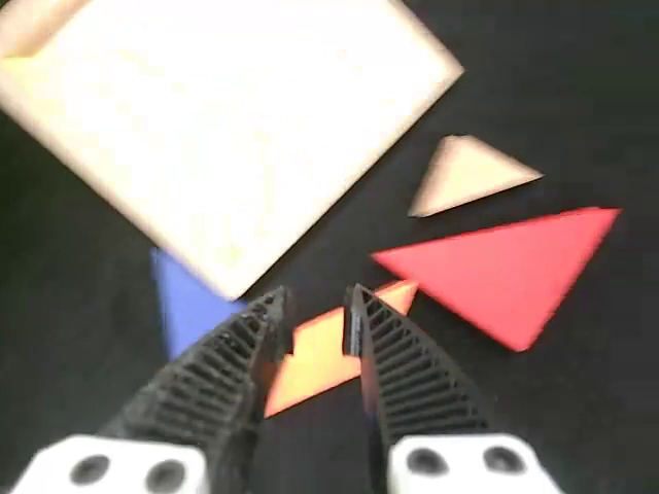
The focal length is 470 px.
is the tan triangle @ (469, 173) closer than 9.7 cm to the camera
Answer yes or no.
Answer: no
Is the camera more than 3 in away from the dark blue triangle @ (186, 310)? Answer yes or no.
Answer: yes
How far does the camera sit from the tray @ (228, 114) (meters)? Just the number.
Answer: 0.170
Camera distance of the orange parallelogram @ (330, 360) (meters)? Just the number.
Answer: 0.172
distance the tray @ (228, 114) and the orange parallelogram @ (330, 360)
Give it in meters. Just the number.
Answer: 0.097
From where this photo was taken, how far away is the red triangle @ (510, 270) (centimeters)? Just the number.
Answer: 18.1
